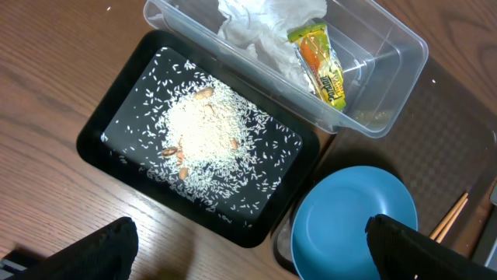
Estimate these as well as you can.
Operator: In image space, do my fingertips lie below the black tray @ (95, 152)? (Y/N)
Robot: Y
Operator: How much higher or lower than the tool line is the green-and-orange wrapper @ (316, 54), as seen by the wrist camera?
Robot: Up: 1.1 inches
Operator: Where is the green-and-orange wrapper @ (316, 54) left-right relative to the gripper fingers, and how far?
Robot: Right: 3.5 inches
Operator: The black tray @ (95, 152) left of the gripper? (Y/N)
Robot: Y
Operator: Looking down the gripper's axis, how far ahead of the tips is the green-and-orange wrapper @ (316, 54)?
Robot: 11.2 inches
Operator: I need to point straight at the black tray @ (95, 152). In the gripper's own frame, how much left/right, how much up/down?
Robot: Left: 8.2 inches, then down: 3.5 inches
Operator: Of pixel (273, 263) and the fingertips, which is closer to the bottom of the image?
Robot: Pixel (273, 263)
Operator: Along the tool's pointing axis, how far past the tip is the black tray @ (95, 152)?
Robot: 8.8 inches
